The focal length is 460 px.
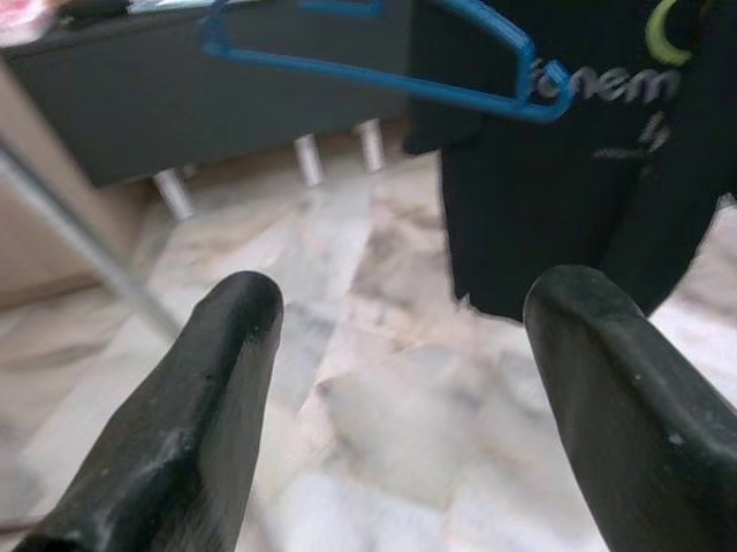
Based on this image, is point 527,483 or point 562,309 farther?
point 527,483

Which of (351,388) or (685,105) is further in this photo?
(351,388)

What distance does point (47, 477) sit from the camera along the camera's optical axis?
0.813m

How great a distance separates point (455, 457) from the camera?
757 mm

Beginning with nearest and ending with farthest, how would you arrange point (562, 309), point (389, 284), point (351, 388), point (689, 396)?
1. point (689, 396)
2. point (562, 309)
3. point (351, 388)
4. point (389, 284)

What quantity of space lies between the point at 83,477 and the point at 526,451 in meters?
0.796

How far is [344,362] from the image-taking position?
0.897 m

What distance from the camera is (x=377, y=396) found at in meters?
0.846

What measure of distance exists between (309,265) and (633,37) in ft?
2.670

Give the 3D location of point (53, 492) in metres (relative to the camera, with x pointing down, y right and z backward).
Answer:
(0.379, -0.551, -0.794)

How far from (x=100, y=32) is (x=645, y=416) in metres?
1.111

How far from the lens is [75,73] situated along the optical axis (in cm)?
91.5

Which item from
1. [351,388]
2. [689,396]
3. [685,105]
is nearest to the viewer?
[689,396]

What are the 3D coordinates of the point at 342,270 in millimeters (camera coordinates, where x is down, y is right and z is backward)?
(-13, -60, -1057)

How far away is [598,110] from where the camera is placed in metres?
0.422

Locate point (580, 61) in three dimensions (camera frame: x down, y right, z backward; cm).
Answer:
(-19.2, 18.9, -40.6)

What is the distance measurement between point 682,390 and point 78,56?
1.132 m

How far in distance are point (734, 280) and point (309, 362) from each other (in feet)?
2.933

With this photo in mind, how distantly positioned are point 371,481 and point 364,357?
0.235m

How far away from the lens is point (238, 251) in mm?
1153

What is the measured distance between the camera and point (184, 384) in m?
0.063

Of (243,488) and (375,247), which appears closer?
(243,488)

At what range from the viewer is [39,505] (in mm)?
784
